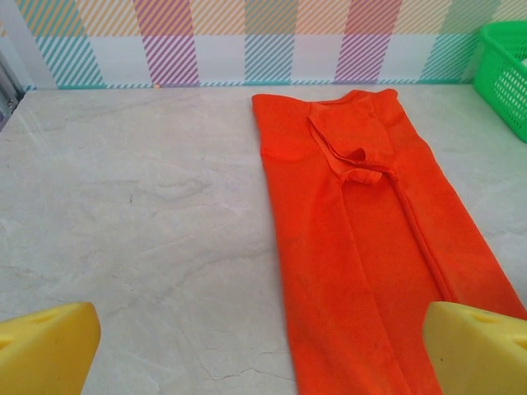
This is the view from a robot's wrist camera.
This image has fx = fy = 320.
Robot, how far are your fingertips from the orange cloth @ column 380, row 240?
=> 0.327 m.
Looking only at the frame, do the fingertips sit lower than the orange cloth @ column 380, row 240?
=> Yes.
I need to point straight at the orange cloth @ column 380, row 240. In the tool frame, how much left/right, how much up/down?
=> Right: 0.145 m / down: 0.142 m.
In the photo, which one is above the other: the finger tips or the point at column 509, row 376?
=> The finger tips.
